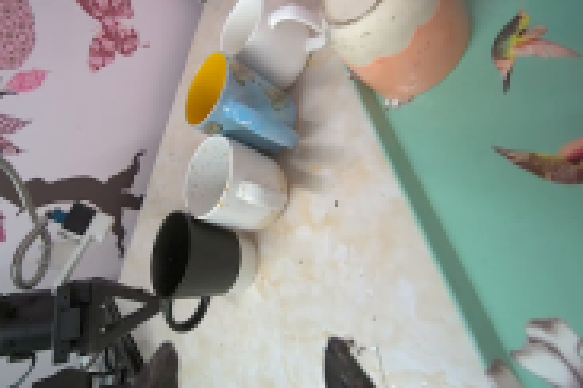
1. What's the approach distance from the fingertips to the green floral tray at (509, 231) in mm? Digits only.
100
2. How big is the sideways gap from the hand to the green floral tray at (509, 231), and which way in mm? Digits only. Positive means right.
+172
